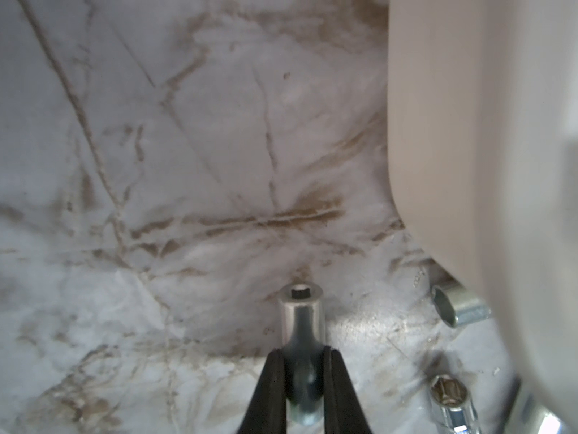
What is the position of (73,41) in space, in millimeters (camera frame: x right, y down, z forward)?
(-66, -50, 81)

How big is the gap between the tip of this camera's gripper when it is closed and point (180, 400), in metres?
0.057

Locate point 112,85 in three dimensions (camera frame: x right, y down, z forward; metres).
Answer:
(-0.056, -0.039, 0.083)

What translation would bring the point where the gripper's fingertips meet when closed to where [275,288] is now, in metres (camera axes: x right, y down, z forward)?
(-0.012, -0.028, 0.001)

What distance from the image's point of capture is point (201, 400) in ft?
0.342

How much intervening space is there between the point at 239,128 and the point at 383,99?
4.9cm

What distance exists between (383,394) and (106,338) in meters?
0.117

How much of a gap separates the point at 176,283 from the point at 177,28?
8.0 cm

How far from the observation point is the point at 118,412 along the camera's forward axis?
10.7 centimetres

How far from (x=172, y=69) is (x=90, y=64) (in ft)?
0.083

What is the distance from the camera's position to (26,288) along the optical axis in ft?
0.319

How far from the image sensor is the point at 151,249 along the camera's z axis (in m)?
0.093

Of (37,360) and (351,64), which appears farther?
(37,360)

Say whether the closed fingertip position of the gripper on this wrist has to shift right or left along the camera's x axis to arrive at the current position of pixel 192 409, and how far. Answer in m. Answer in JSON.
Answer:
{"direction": "left", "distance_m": 0.048}

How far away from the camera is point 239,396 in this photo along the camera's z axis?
0.339 ft

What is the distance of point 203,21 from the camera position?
7.9 cm

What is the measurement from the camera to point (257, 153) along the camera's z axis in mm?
85

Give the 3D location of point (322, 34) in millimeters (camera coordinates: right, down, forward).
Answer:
(11, -54, 78)

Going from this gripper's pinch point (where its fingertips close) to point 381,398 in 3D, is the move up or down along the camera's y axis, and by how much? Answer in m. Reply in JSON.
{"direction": "down", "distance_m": 0.020}

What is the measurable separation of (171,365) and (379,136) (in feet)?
0.380

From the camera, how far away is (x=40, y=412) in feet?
0.353

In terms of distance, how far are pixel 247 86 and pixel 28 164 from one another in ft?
0.256

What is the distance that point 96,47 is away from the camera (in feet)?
0.267

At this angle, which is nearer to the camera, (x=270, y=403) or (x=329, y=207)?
(x=270, y=403)
